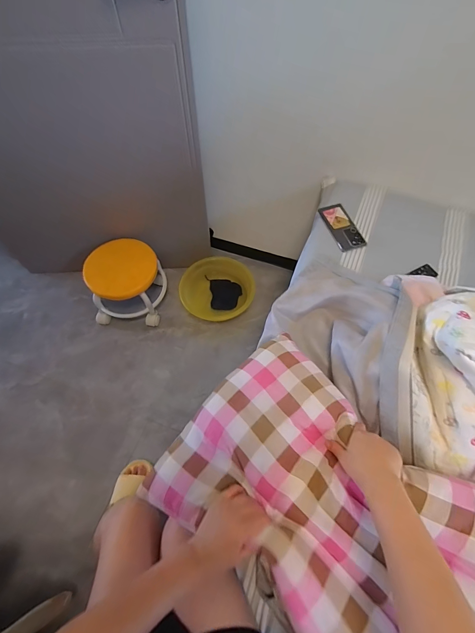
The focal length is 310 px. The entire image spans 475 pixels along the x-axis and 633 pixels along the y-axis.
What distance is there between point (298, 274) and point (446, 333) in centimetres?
38.1

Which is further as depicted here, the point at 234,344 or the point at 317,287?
the point at 234,344

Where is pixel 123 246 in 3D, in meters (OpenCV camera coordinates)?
(-0.407, -0.251, 1.118)

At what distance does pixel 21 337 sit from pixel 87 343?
270 mm

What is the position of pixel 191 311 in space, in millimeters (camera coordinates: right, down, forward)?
(-188, -18, 1267)

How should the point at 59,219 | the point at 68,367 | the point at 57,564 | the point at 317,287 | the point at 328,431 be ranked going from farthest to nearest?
1. the point at 59,219
2. the point at 68,367
3. the point at 57,564
4. the point at 317,287
5. the point at 328,431

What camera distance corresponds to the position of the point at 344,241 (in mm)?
849

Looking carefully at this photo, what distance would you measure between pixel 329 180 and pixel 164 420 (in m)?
0.947

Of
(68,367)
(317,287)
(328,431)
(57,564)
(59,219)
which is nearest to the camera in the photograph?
(328,431)

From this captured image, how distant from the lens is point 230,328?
124.8 centimetres

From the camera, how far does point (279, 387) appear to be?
555mm

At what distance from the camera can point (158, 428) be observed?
105.4 cm

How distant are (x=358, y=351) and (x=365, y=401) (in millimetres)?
97

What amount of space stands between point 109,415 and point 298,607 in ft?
2.787

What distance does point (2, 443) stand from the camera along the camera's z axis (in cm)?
102.9

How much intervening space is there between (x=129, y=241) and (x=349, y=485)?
100.2 centimetres

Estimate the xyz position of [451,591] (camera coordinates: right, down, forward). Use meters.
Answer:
(0.208, 0.267, 0.302)

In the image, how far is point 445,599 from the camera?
30.0 centimetres

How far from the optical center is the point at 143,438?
1.041 m

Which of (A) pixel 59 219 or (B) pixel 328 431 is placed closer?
(B) pixel 328 431

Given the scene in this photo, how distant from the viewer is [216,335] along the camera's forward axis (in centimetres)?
123.6

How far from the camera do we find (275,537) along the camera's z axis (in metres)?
0.438

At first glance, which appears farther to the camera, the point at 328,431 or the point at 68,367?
the point at 68,367
